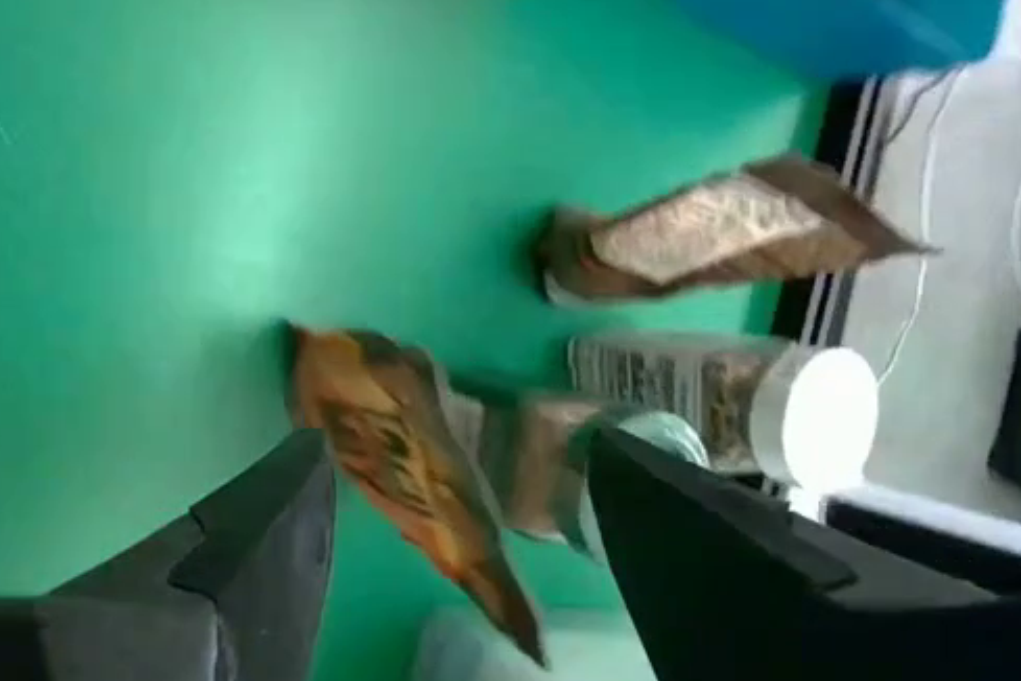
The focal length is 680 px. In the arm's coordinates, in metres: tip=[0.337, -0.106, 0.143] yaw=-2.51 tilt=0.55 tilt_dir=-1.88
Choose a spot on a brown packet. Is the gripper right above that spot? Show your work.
Brown packet: pixel (408, 462)
Spot straight below the gripper: (260, 376)
Gap right in the image ≈ 0.015 m
Gap up in the image ≈ -0.015 m
Image right, in the arm's axes = (cos(yaw), sin(yaw)) = (cos(-2.51), sin(-2.51)) = (-0.807, -0.590)
Image up, in the arm's axes = (-sin(yaw), cos(yaw)) = (0.590, -0.807)
Move = gap right × image right + gap up × image up = 0.015 × (-0.807, -0.590) + (-0.015) × (0.590, -0.807) = (-0.021, 0.003) m
Goal = tip + move = (0.337, -0.106) + (-0.021, 0.003) = (0.316, -0.103) m
Length of the move = √((-0.021)² + 0.003²) = 0.021 m
Lined up (within 0.02 m)? 0.021 ≥ 0.02, so no
